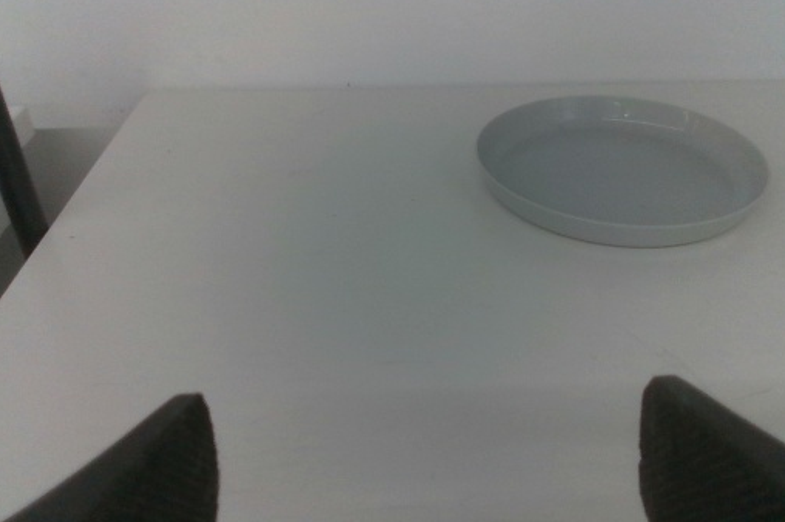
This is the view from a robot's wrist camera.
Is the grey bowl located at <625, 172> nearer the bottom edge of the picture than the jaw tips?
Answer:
No.
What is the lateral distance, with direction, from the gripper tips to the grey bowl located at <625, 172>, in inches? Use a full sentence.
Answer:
Centering the tool tip on the grey bowl located at <625, 172> calls for a sideways translation of 5.7 in right.
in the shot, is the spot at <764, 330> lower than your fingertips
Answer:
No.
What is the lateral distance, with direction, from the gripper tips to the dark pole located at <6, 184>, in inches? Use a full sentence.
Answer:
Centering the tool tip on the dark pole located at <6, 184> calls for a sideways translation of 9.6 in left.
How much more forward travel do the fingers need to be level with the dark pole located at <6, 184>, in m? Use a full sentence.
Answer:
The forward distance from the fingertips along the tool axis to the dark pole located at <6, 184> is 0.309 m.
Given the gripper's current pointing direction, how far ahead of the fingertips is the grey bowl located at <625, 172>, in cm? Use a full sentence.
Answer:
The forward offset of the grey bowl located at <625, 172> from the gripper's fingertips along the gripper's axis is 37.1 cm.
